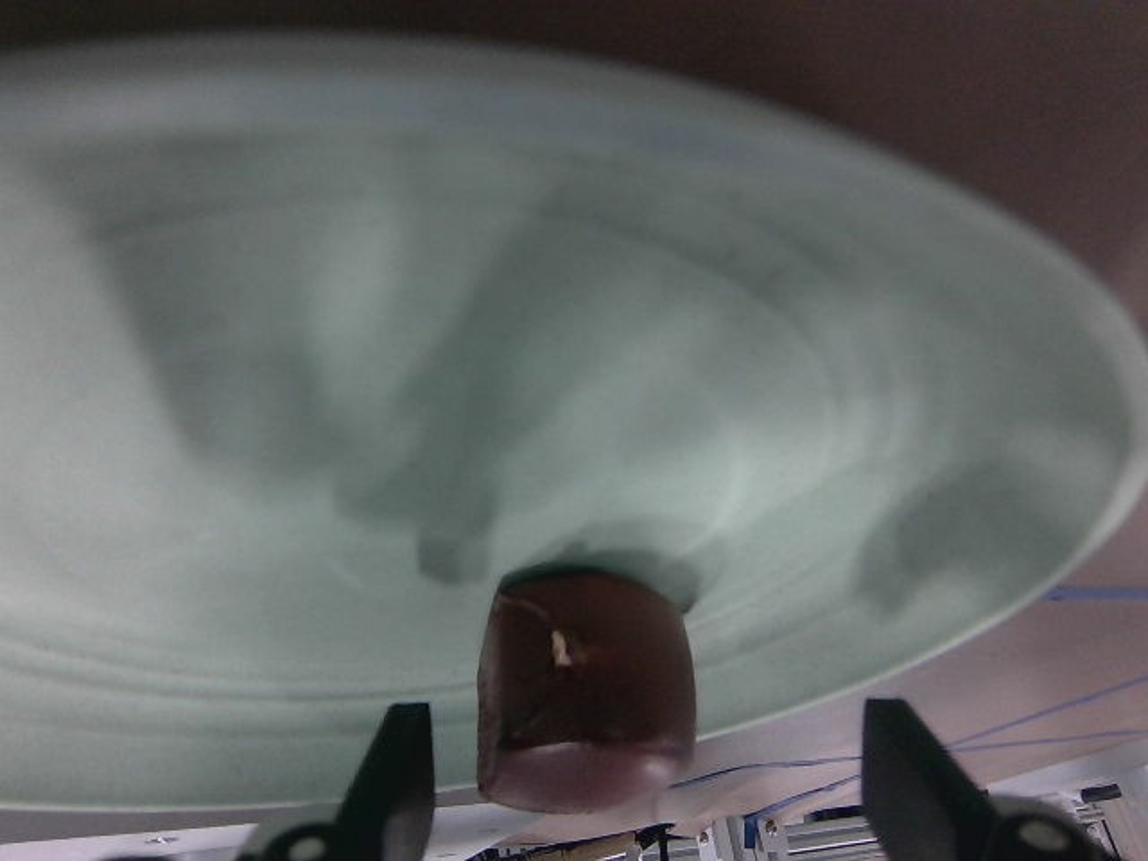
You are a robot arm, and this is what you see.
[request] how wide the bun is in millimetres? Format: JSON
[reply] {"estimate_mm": 40}
